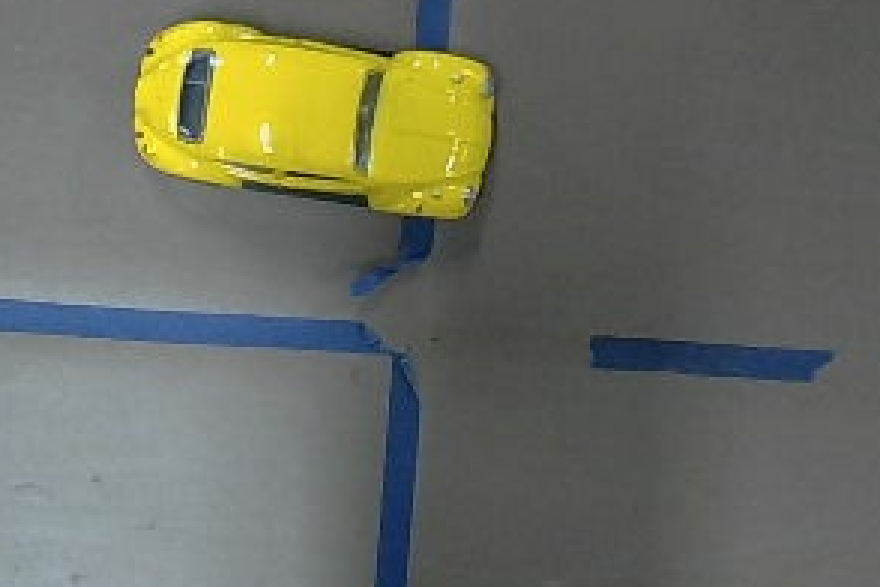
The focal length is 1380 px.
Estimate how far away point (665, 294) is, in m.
0.429
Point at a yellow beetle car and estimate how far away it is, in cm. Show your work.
Location: (237, 103)
Edges: (135, 93), (490, 142)
Size in pixels = √((490 − 135)² + (142 − 93)²) = 358 px
Actual size ≈ 10.6 cm
Distance from the camera = focal length × actual size / size in pixels = 1380 × 10.6 / 358 = 40.9 cm
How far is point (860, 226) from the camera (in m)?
0.423
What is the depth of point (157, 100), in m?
0.405
